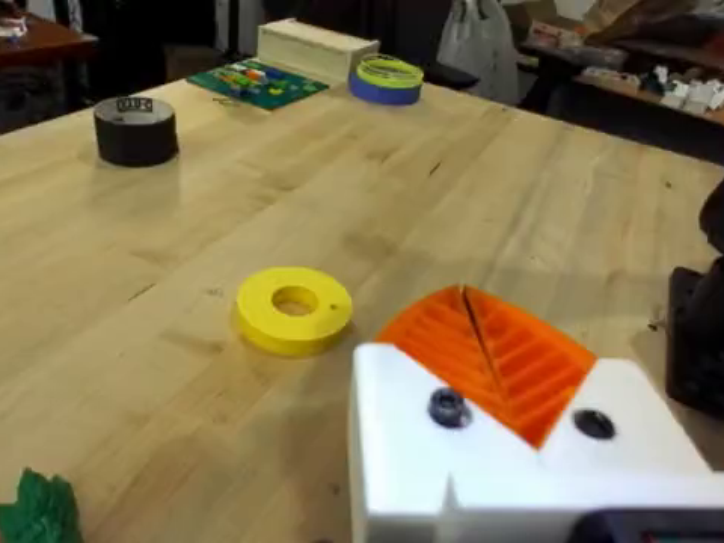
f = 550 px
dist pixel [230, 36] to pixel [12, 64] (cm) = 174.7
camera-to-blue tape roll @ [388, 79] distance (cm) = 88.3
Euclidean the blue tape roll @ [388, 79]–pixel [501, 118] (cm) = 19.4
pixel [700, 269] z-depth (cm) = 59.6
